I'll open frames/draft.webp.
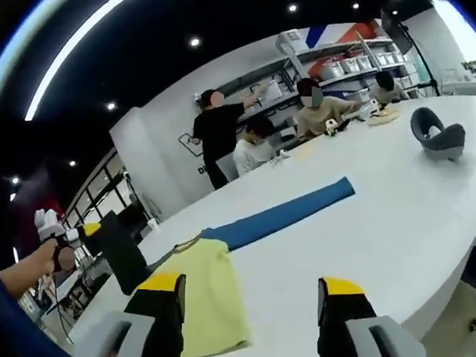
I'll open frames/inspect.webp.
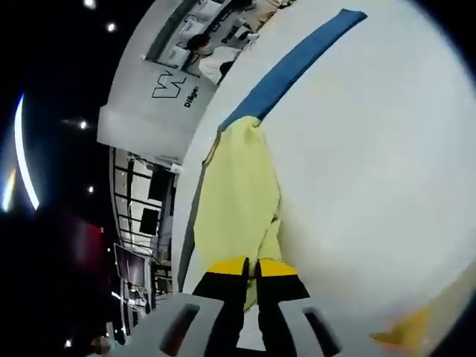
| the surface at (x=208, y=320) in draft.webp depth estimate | 8.0 inches |
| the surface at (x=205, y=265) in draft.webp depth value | 13.6 inches |
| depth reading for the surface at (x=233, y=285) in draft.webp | 10.4 inches |
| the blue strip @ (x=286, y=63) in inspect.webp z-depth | 9.0 inches |
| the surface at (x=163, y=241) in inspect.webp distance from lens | 98.3 inches |
